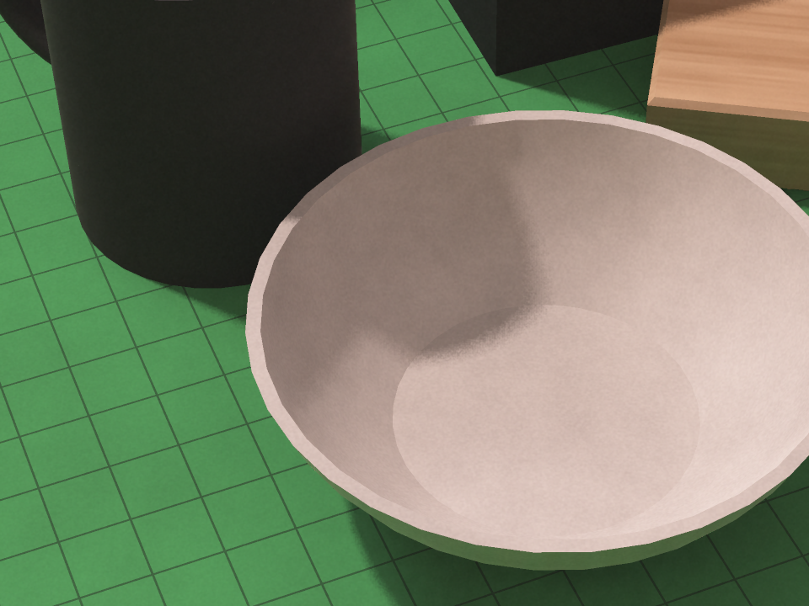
[request] Estimate how far from the lens the bowl located at (541, 337) is. Measure in cm.
[reply] 48.9 centimeters.
[request] please estimate depth for pixel (366, 359)
Measure in cm.
[reply] 47.8 centimeters.
[request] Estimate how far from the lens pixel (768, 309) is. Measure in cm.
[reply] 47.2 centimeters.
